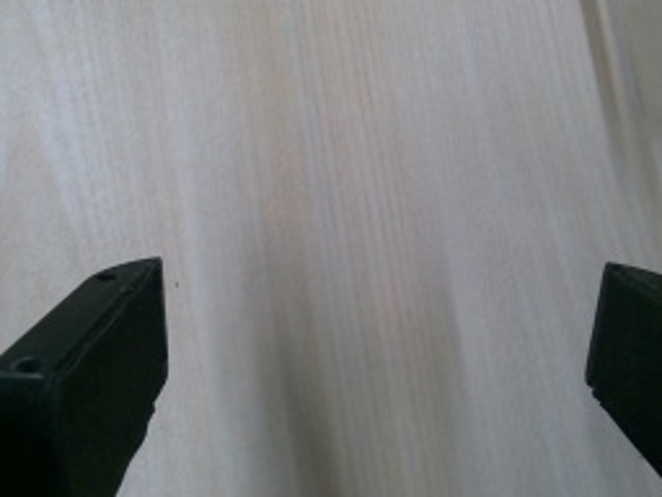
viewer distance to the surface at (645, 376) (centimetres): 7.6
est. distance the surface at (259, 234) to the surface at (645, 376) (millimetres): 92
